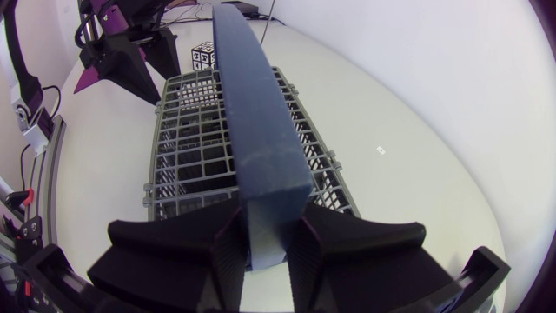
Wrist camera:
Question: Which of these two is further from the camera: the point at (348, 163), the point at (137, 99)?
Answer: the point at (137, 99)

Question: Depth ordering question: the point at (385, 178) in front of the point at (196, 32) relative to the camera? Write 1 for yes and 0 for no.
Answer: 1

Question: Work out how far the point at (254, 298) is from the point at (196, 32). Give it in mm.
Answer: 827 mm

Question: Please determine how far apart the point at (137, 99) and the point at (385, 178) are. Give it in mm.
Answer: 533 mm

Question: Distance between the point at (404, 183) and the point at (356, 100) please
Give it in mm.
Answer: 234 mm

